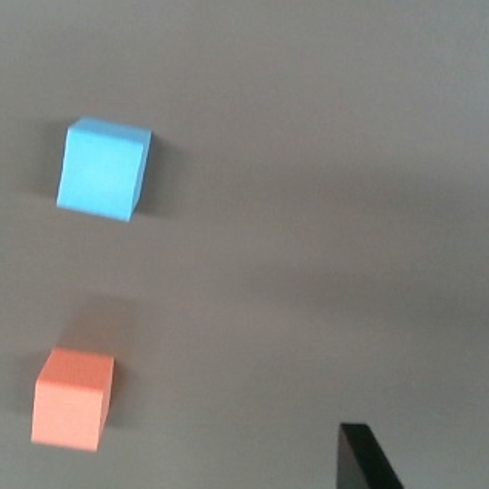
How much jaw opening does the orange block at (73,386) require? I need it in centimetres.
About 6.4 cm.

